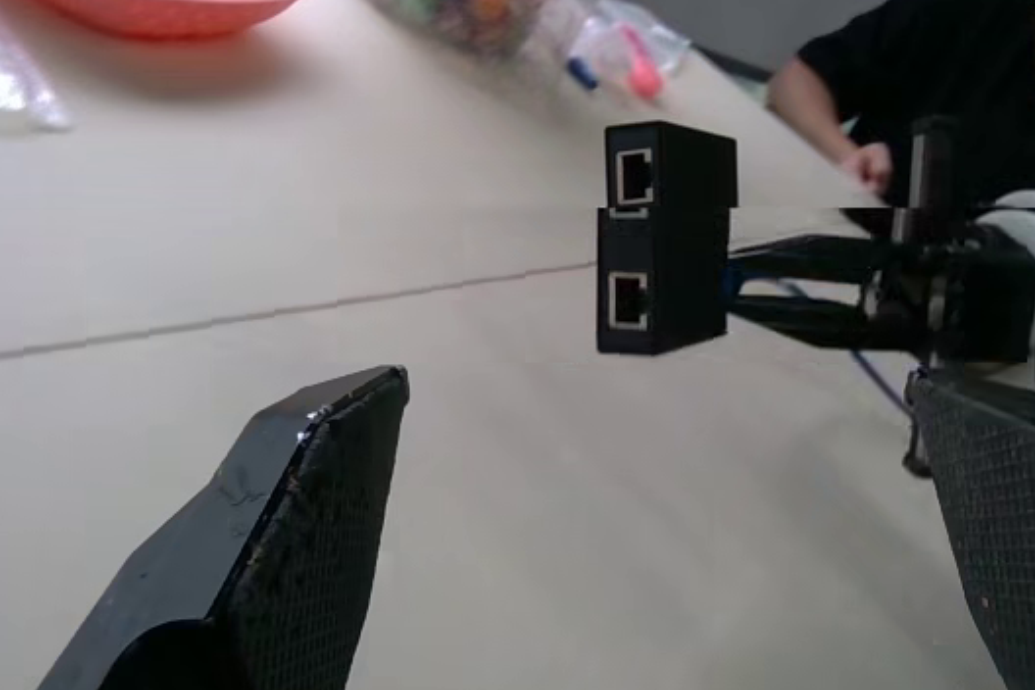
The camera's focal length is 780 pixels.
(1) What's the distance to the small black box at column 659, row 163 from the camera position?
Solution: Somewhere near 189 millimeters.
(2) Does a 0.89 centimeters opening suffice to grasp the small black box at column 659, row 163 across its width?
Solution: no
